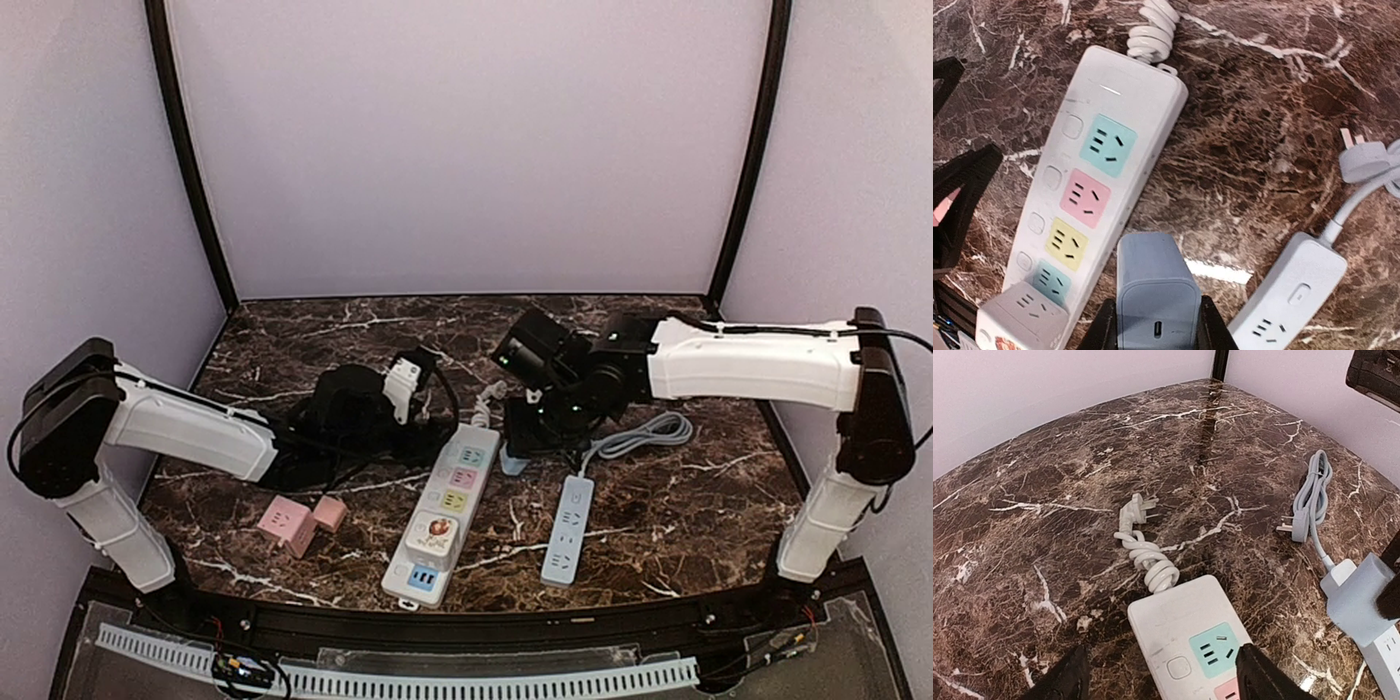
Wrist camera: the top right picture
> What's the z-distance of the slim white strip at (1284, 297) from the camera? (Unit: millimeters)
166 millimeters or so.
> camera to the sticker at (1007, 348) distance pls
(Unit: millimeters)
The depth is 150 millimeters.
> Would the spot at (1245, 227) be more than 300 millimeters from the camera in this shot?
no
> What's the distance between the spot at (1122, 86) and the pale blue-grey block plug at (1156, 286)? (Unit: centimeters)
About 13.5 centimeters apart.
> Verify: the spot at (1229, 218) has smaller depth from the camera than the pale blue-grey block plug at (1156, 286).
no
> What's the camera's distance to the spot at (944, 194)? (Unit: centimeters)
Looks like 9.0 centimeters.
